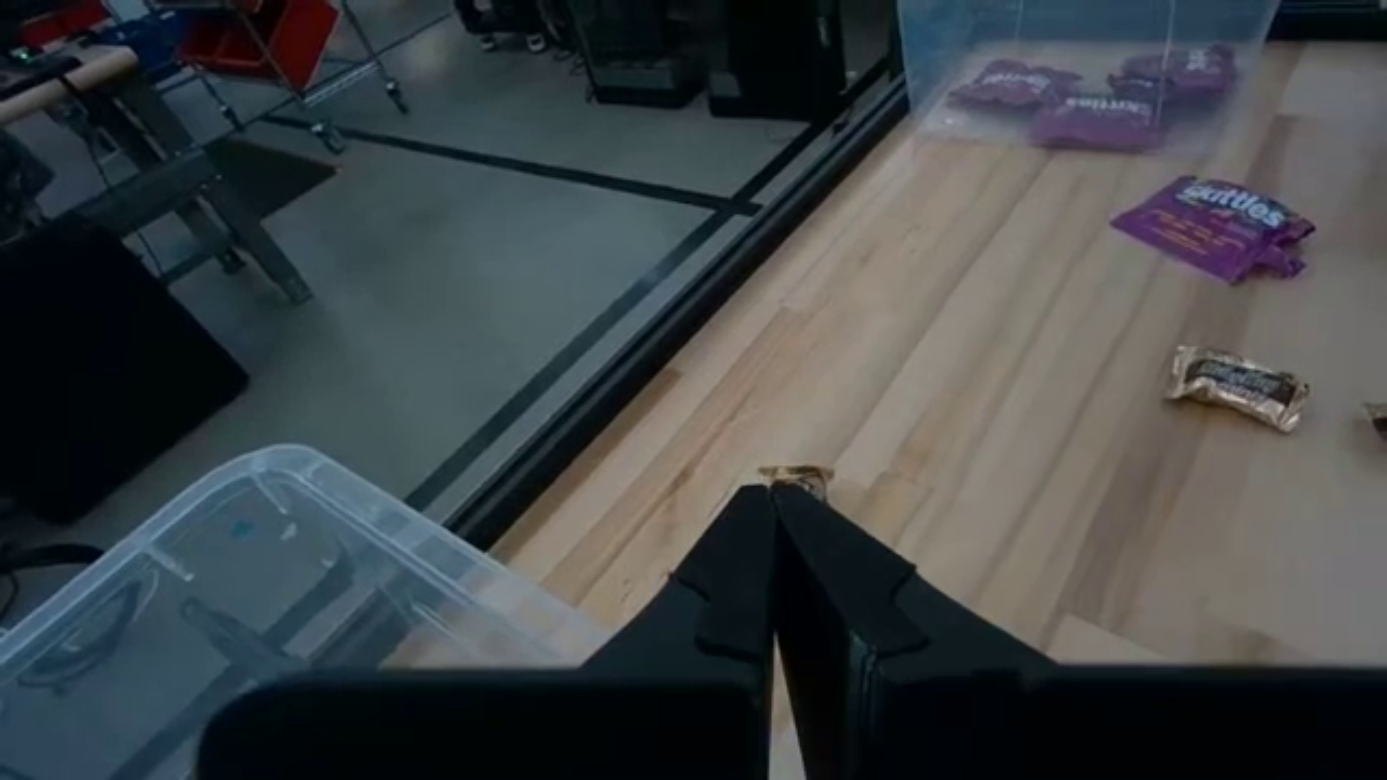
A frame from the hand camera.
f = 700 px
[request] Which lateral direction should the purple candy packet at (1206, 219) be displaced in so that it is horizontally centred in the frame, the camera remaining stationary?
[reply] left
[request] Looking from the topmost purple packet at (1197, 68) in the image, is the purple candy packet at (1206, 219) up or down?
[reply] down
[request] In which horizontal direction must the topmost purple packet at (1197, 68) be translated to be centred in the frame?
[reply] left
